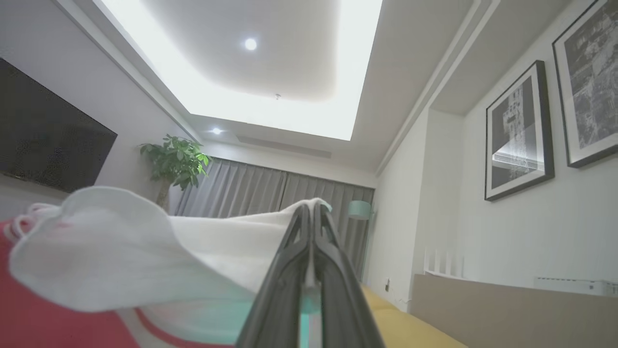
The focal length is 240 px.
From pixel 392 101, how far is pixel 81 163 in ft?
9.697

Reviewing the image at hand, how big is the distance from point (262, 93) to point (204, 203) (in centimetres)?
206.5

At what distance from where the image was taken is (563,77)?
36.06 inches

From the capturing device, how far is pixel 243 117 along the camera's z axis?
315.6 cm

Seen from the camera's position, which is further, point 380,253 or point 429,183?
point 380,253

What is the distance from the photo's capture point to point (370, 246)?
310.2cm

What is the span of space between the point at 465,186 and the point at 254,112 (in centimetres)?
245.0

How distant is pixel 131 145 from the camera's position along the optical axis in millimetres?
2712

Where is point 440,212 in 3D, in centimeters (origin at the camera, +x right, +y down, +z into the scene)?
(90.2, 13.3, 162.6)

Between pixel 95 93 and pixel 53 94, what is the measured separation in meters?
0.399

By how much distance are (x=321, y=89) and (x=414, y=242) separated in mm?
1635

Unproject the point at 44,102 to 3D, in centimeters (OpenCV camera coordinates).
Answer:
(-213.8, -73.3, 180.1)

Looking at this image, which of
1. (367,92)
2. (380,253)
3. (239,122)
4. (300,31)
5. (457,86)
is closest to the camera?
(457,86)

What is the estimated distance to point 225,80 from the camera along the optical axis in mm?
2552

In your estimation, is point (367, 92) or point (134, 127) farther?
point (134, 127)

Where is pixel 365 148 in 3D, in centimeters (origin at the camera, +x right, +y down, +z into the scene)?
(74.1, -59.6, 312.5)

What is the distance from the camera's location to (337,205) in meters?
3.658

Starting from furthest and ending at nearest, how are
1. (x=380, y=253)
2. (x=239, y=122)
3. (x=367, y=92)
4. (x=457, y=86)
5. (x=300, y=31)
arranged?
(x=239, y=122) > (x=380, y=253) > (x=367, y=92) > (x=300, y=31) > (x=457, y=86)

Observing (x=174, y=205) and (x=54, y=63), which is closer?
(x=54, y=63)

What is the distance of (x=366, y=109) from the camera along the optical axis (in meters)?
2.420

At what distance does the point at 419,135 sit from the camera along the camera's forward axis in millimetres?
1983

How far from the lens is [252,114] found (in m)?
3.043

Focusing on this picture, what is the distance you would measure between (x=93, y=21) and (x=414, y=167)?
312.4 cm
